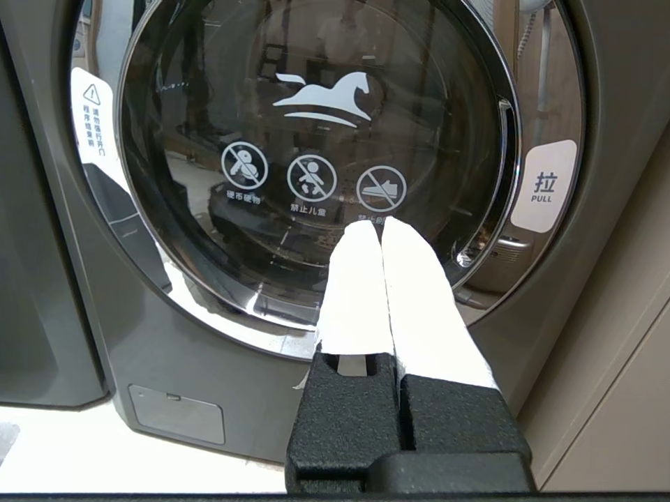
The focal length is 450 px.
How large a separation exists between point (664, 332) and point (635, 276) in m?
0.075

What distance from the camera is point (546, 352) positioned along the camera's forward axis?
60.3cm

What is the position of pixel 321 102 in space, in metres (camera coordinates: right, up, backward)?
(-0.013, 0.147, -0.449)

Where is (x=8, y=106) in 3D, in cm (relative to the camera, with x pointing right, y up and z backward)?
(-39.2, 17.4, -54.6)

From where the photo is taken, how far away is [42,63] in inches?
18.09

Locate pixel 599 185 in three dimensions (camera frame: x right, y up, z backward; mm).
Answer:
(271, 67, -456)

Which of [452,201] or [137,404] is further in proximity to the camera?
[137,404]

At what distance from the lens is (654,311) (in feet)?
1.663

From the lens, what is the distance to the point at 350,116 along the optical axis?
45.3cm

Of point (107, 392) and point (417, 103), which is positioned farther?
point (107, 392)

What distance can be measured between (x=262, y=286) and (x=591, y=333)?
430 mm

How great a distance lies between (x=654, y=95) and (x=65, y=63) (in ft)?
1.866

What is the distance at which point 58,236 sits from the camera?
657 mm

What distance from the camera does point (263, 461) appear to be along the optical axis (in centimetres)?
80.6

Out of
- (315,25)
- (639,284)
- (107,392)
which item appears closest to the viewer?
(315,25)

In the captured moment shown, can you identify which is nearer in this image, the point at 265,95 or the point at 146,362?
the point at 265,95

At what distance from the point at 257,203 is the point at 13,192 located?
0.347 metres

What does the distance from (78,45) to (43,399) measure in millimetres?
679

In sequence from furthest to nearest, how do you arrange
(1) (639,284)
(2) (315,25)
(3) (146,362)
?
(3) (146,362), (1) (639,284), (2) (315,25)

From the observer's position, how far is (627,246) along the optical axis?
519 mm

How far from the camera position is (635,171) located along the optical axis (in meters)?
0.450

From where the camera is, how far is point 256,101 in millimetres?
455

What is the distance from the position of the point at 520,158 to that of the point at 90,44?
434 mm
